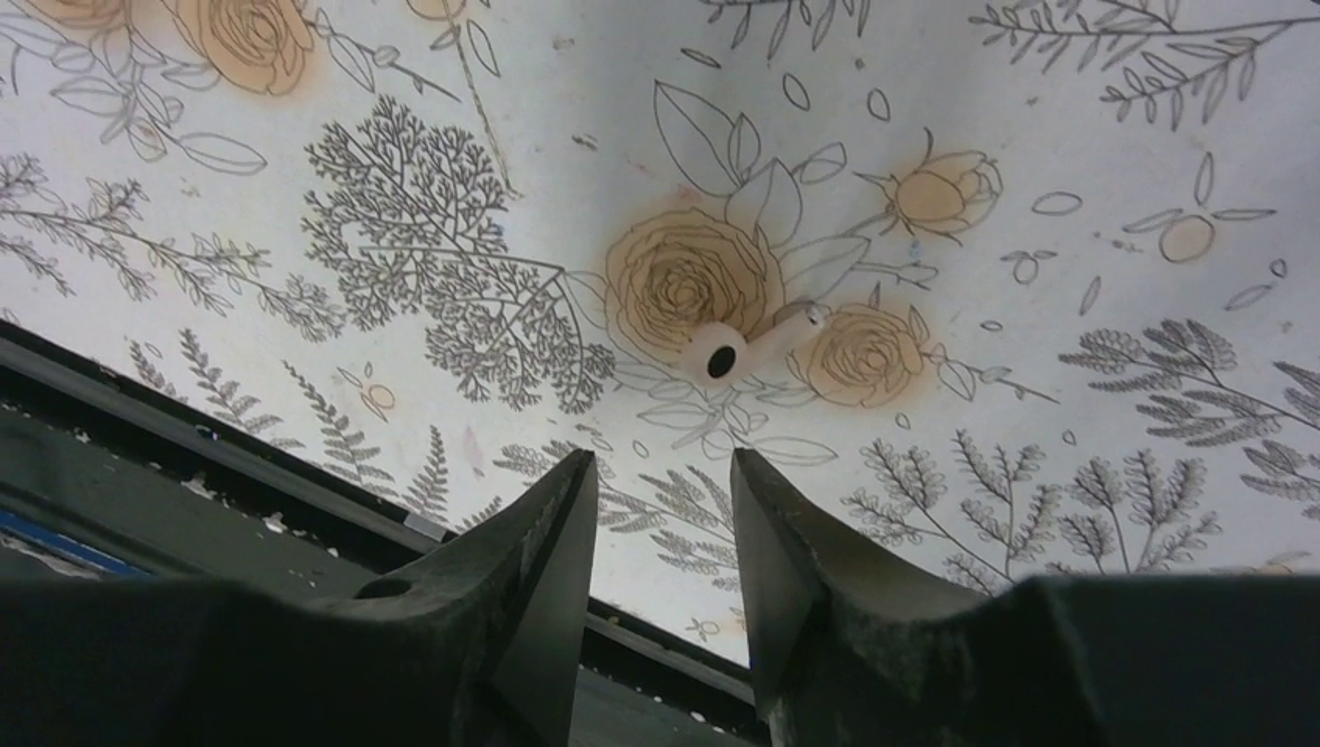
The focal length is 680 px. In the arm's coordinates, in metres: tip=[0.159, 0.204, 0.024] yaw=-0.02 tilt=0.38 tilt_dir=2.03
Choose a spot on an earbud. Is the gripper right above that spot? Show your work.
Earbud: pixel (721, 358)
Spot straight below the gripper: (679, 408)
Gap right in the picture ≈ 0.011 m
Gap up in the picture ≈ 0.017 m
Picture right, in the arm's axes = (cos(yaw), sin(yaw)) = (cos(-0.02), sin(-0.02)) = (1.000, -0.020)
Picture up, in the arm's axes = (-sin(yaw), cos(yaw)) = (0.020, 1.000)
Move = gap right × picture right + gap up × picture up = 0.011 × (1.000, -0.020) + 0.017 × (0.020, 1.000) = (0.011, 0.017) m
New position = tip + move = (0.159, 0.204) + (0.011, 0.017) = (0.170, 0.221) m
Length of the move = √(0.011² + 0.017²) = 0.02025 m
Lined up (within 0.02 m)? 0.02025 ≥ 0.02, so no
